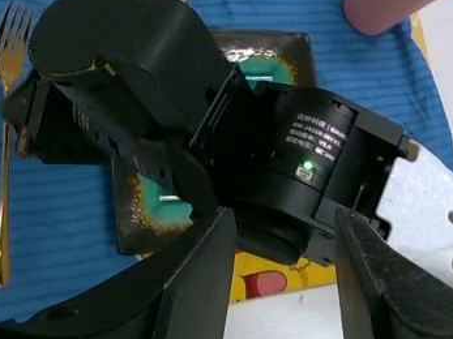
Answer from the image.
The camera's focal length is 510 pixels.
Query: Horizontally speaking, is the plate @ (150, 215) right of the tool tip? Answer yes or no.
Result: no
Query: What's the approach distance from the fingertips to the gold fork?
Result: ~8.8 inches
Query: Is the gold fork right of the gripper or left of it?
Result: left
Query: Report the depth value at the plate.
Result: ~17.4 inches
